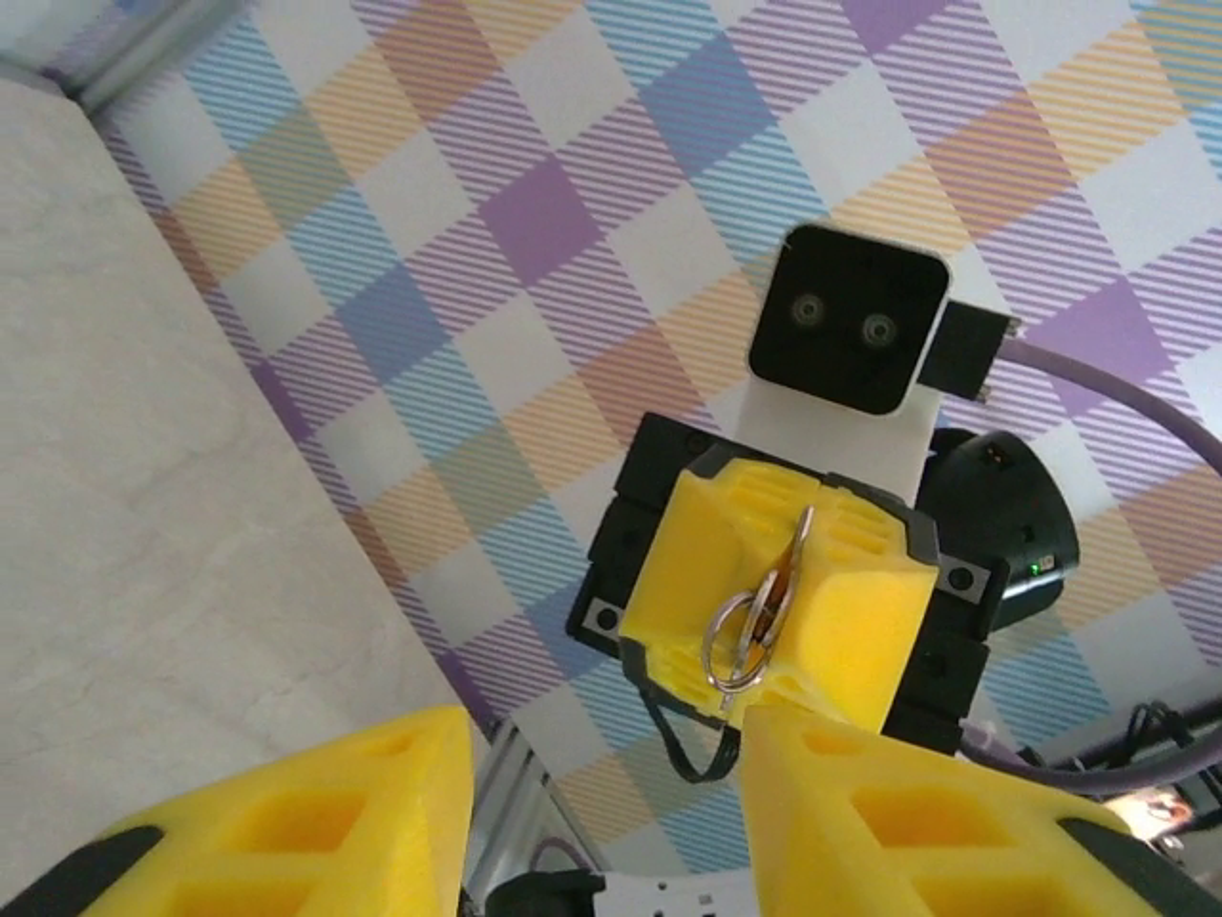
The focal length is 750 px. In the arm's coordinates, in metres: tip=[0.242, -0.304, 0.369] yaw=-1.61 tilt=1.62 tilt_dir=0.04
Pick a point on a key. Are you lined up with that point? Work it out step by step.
Key: at (783, 574)
Spot straight below the gripper: below the picture
Offset right in the picture ≈ 0.010 m
Offset up in the picture ≈ 0.029 m
Picture right, in the arm's axes = (cos(yaw), sin(yaw)) = (cos(-1.61), sin(-1.61)) = (-0.039, -0.999)
Picture up, in the arm's axes = (-sin(yaw), cos(yaw)) = (0.999, -0.039)
Move = offset right * picture right + offset up * picture up = 0.010 * (-0.039, -0.999) + 0.029 * (0.999, -0.039) = (0.029, -0.011) m
Goal = tip + move = (0.242, -0.304) + (0.029, -0.011) = (0.271, -0.315) m
Distance to move = sqrt(0.029^2 + (-0.011)^2) = 0.031 m
Lined up (within 0.02 m)? 0.031 >= 0.02, so no
